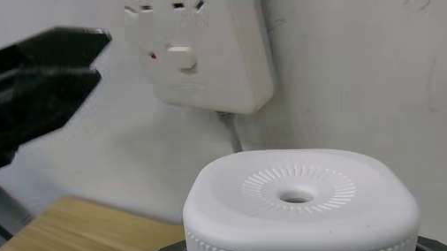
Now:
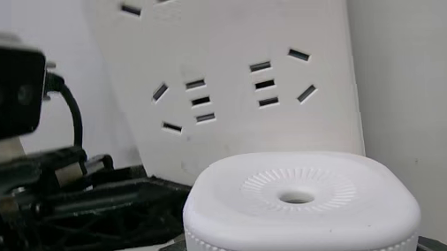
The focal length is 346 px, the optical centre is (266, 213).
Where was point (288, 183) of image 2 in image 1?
moved
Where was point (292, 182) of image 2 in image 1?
moved
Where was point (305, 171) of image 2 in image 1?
moved
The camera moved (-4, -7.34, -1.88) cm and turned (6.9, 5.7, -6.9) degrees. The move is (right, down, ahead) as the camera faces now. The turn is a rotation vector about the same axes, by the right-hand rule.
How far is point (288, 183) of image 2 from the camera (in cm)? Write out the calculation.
Match in image 1: it moved, so can't triangulate
Depth by eye ≈ 9.5 cm
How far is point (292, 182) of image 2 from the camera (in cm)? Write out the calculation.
Match in image 1: it moved, so can't triangulate
Depth by eye ≈ 9.6 cm
